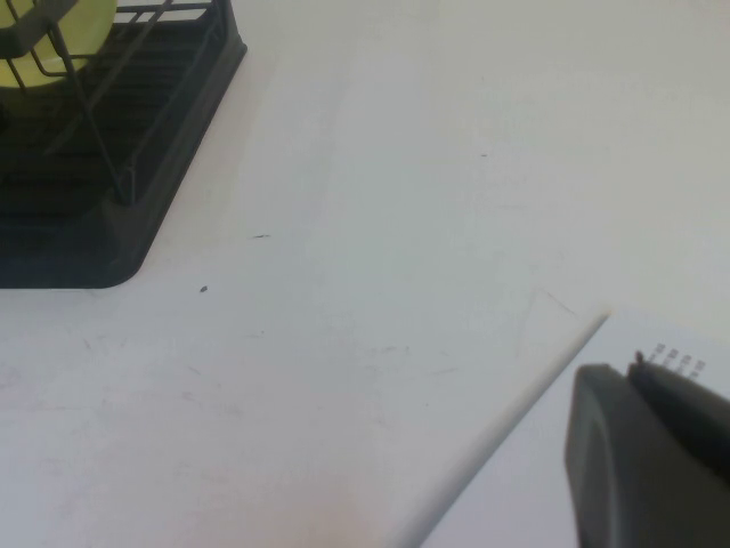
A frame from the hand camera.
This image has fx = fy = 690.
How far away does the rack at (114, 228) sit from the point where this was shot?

34 cm

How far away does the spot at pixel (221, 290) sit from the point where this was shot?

34 cm

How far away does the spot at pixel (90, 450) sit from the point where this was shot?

27 cm

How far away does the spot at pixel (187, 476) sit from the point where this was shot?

26 cm

